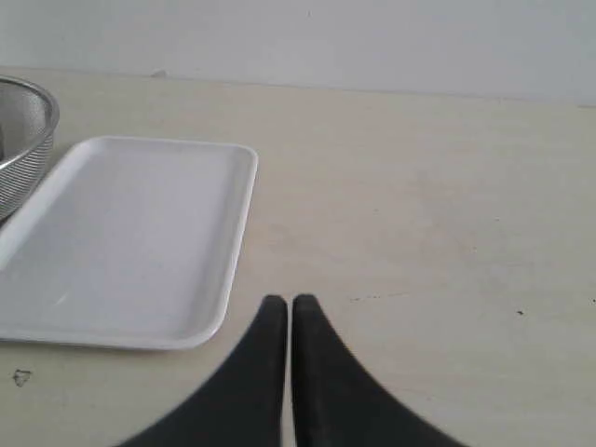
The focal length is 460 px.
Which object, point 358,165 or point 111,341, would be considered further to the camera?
point 358,165

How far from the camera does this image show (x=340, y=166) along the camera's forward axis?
510 mm

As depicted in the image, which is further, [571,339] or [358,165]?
[358,165]

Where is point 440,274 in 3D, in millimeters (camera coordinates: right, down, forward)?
(118, 58, 381)

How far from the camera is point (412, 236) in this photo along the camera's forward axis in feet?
1.37

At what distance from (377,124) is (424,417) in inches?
15.37

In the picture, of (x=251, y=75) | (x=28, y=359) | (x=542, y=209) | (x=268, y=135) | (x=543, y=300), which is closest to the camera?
(x=28, y=359)

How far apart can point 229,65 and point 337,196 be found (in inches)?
12.39

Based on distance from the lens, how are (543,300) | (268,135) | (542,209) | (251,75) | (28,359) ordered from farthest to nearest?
(251,75), (268,135), (542,209), (543,300), (28,359)

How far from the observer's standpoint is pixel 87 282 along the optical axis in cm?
35.9

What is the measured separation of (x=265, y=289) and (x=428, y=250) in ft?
0.49

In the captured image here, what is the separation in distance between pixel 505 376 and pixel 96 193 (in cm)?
38.4

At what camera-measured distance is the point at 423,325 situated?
337 mm

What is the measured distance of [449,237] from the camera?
41.9 centimetres

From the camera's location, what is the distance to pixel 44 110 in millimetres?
428

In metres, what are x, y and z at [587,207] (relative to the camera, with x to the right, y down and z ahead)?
(0.291, 0.003, 0.464)

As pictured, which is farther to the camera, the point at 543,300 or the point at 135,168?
the point at 135,168

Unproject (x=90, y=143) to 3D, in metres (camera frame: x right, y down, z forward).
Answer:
(-0.226, -0.066, 0.508)

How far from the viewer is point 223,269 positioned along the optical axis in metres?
0.37

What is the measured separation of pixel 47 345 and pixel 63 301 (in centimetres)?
3.8

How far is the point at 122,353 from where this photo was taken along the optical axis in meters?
0.31

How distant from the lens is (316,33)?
2.069ft

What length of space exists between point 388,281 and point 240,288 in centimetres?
11.9
